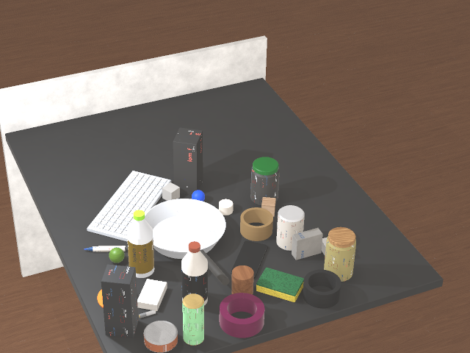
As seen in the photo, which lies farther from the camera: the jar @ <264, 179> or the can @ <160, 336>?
The jar, it's more distant.
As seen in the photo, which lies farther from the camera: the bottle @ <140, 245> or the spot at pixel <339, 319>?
The spot at pixel <339, 319>, it's more distant.
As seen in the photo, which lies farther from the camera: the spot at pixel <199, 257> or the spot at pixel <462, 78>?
The spot at pixel <462, 78>, it's more distant.
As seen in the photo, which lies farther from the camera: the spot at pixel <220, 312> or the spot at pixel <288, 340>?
The spot at pixel <288, 340>, it's more distant.
